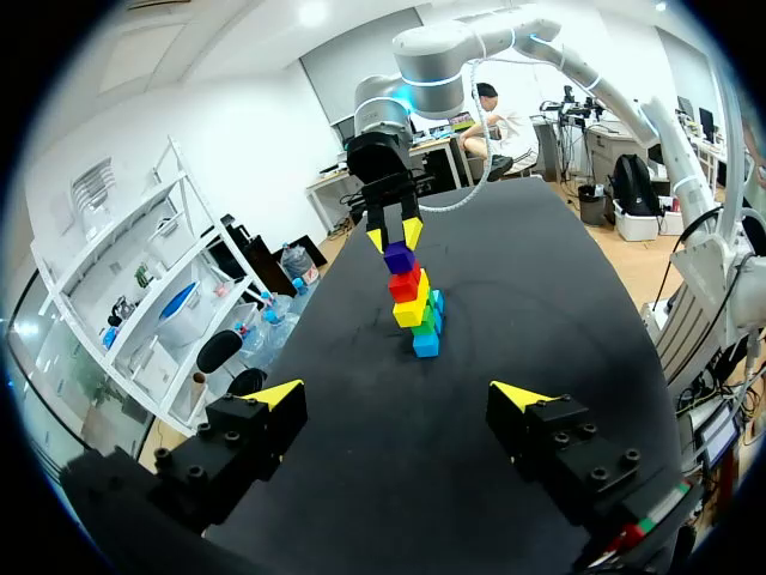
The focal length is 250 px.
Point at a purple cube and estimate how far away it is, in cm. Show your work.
Location: (400, 258)
Edge pixels: (396, 242), (402, 272)
Apparent span = sqrt((402 - 396)**2 + (272 - 242)**2) = 31 px
True span ~ 4.1 cm
Depth = focal length * true span / apparent span = 250 * 4.1 / 31 = 33.1 cm
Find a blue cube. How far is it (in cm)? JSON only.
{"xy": [424, 344], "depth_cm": 35.2}
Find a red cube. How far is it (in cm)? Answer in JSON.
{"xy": [402, 286], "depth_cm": 32.6}
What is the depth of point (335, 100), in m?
2.725
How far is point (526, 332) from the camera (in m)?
0.331
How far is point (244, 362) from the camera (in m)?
1.209
